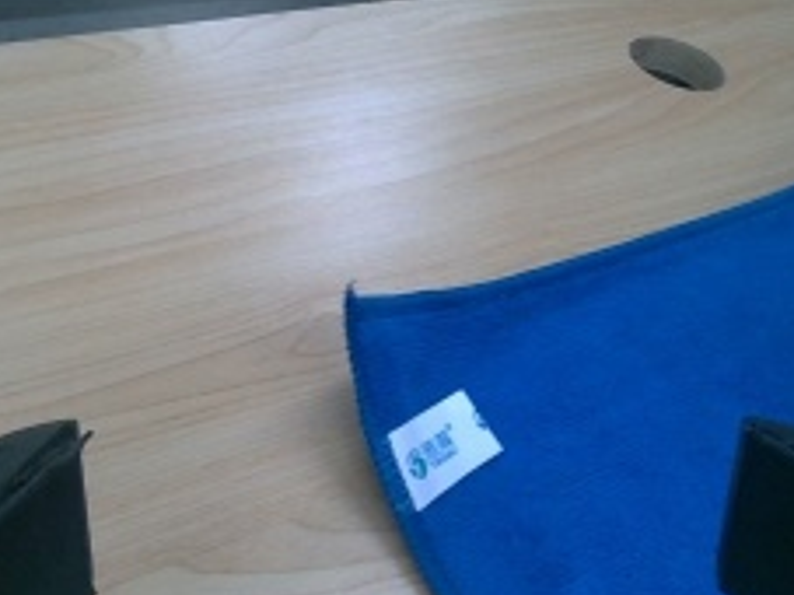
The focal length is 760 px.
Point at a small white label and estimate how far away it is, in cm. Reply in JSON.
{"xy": [442, 442], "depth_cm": 20.3}
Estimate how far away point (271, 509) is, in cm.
19.3
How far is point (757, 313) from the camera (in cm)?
26.5
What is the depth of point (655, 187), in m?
0.306
